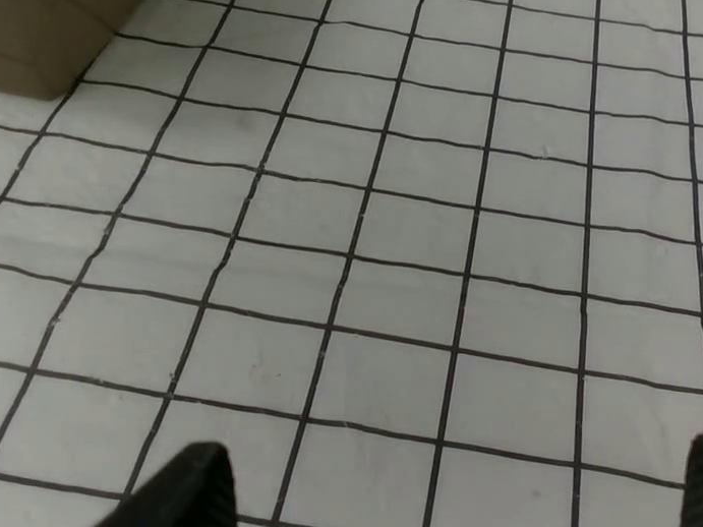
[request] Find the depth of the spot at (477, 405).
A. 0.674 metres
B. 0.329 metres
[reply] B
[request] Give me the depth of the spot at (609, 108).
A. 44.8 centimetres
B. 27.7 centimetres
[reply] A
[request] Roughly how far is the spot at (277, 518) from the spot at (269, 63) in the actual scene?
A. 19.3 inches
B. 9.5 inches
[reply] B
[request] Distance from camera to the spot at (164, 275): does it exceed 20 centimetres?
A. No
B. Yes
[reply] B
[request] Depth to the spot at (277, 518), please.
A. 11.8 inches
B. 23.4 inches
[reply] A
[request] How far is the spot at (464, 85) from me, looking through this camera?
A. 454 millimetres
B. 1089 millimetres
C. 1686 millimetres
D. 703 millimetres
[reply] A
